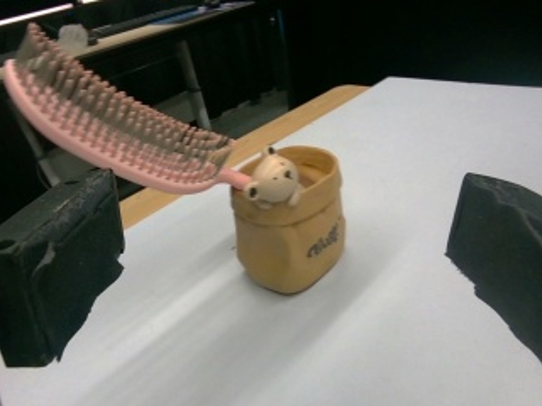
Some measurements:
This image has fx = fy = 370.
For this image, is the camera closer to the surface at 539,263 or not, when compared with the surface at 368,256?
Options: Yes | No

Yes

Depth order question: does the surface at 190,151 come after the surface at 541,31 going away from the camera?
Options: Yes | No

No

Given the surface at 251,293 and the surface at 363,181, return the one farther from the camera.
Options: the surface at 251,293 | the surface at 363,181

the surface at 363,181

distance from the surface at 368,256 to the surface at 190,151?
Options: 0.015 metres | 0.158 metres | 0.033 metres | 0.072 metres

0.158 metres

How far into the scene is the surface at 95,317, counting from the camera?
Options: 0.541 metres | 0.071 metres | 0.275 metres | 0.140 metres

0.275 metres

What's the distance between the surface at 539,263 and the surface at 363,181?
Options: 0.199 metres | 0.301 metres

0.301 metres

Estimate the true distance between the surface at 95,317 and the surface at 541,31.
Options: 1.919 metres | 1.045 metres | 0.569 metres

1.045 metres

